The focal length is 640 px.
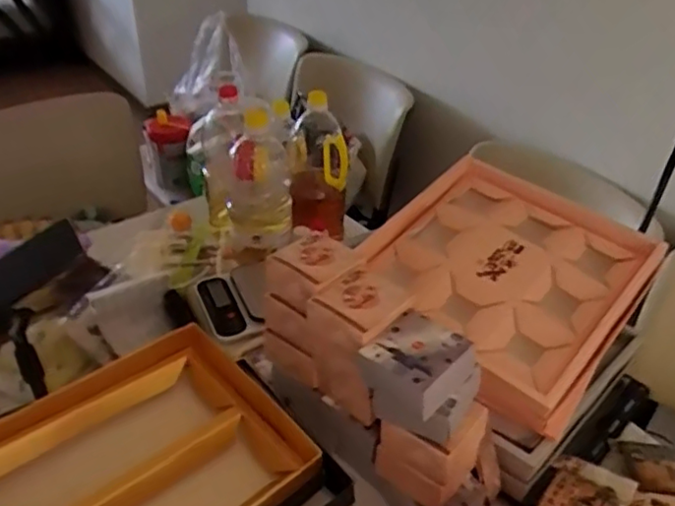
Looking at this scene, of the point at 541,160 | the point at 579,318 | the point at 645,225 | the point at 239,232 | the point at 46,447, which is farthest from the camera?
the point at 541,160

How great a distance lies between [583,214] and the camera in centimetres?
91.7

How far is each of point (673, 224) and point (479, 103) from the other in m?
0.89

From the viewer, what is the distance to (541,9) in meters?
1.58

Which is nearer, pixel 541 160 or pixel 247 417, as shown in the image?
pixel 247 417

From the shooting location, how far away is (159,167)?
1.94 meters

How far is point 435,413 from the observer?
0.63 meters

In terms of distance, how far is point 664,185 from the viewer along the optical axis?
89.8 centimetres

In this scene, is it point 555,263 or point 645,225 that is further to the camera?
point 645,225

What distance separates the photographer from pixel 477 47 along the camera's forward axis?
164.3 centimetres

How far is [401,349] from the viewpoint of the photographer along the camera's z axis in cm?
64.3

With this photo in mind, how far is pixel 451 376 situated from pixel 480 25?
120.3 cm

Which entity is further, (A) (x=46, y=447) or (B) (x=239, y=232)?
(B) (x=239, y=232)

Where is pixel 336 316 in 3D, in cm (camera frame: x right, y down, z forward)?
(-0.2, 6.7, 67.7)

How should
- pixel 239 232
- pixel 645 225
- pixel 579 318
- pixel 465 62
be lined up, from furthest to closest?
pixel 465 62, pixel 239 232, pixel 645 225, pixel 579 318

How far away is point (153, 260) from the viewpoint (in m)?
1.02

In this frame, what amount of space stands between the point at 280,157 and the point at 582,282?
0.49m

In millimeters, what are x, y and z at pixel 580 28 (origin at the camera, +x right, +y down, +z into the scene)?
(626, -581, 1649)

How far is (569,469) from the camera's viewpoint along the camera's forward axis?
2.498 feet

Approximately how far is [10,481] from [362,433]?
14.64 inches

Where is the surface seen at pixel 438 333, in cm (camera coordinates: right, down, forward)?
(10.4, 8.3, 65.9)

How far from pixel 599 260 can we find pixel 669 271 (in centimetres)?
27.1

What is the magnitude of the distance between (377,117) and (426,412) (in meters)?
0.90
